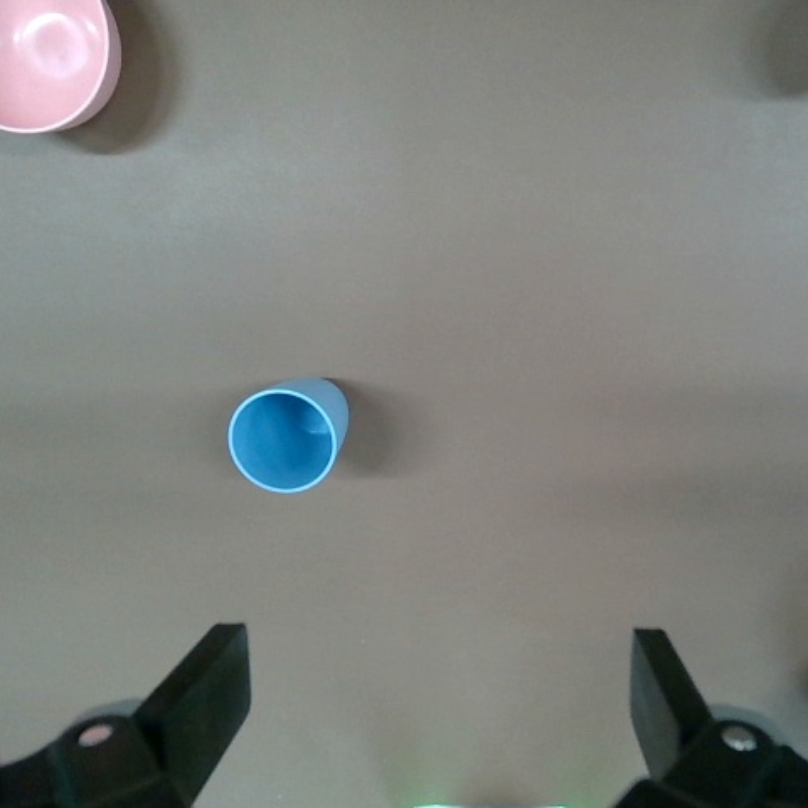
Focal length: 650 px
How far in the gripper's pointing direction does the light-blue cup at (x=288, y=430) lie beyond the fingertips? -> Approximately 39.3 centimetres.
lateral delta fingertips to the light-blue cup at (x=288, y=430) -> 15.6 centimetres left to line up with the light-blue cup at (x=288, y=430).
